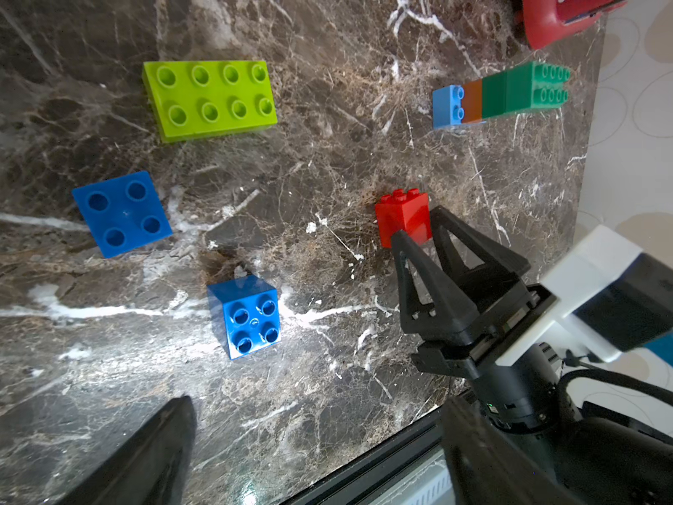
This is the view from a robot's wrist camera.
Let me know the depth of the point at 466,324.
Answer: about 19.1 cm
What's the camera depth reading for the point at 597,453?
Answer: about 16.9 cm
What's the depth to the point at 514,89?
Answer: about 24.3 cm
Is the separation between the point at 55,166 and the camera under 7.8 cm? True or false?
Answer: false
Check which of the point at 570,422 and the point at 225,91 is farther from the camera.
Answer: the point at 570,422
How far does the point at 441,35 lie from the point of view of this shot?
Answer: about 27.7 cm
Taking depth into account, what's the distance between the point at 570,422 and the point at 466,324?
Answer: about 9.1 cm
